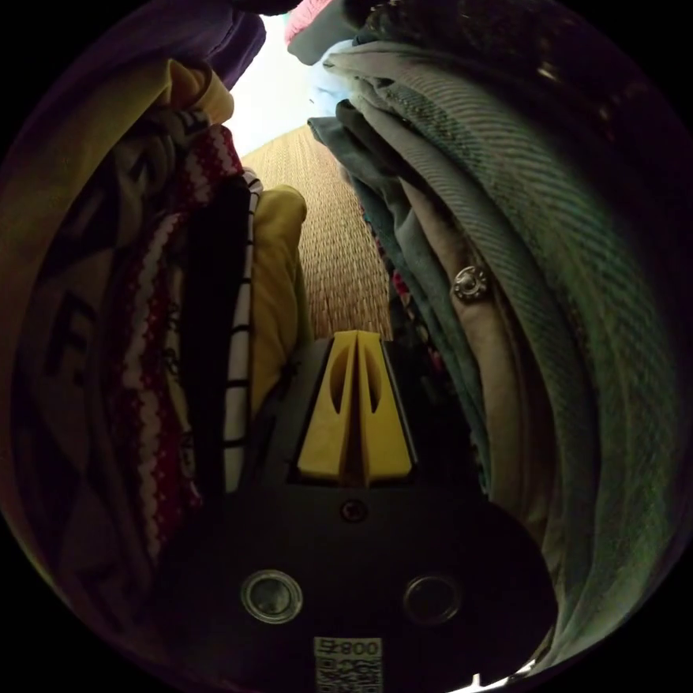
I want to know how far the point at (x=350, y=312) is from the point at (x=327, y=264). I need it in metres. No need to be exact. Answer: Approx. 0.07 m.
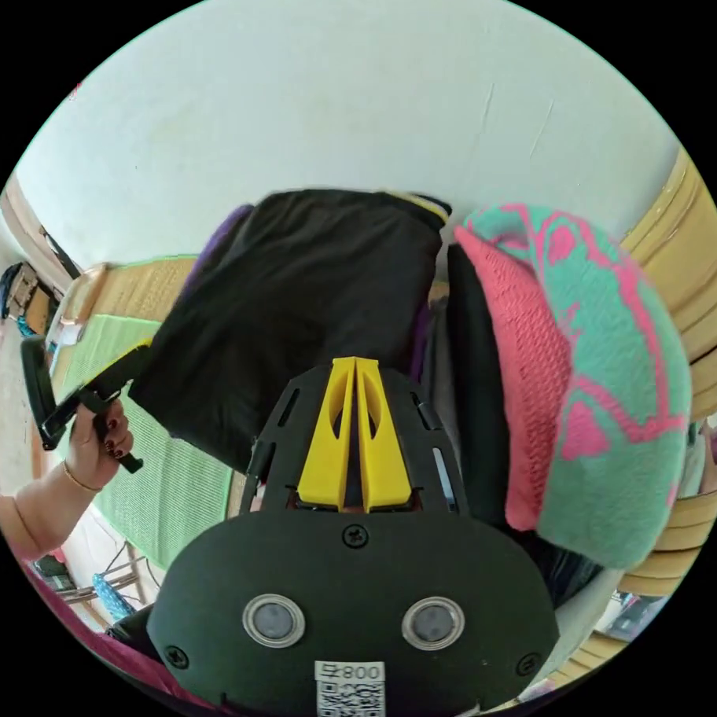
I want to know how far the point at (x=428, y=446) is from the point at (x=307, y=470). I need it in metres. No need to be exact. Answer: Approx. 0.04 m.
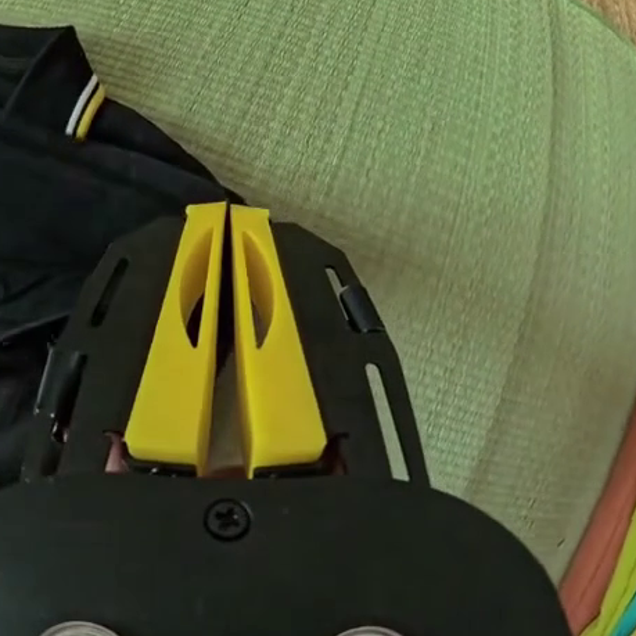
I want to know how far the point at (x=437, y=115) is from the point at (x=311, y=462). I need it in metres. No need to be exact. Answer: Approx. 0.28 m.
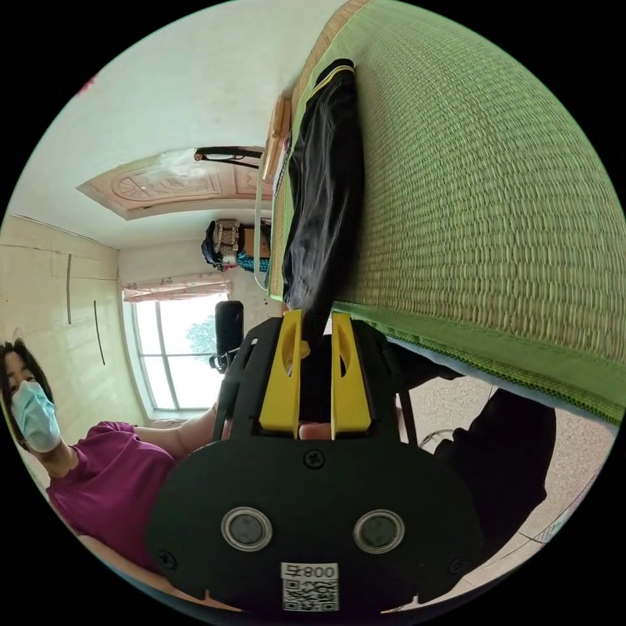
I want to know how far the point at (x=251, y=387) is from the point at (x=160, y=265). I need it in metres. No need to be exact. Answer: Approx. 3.55 m.
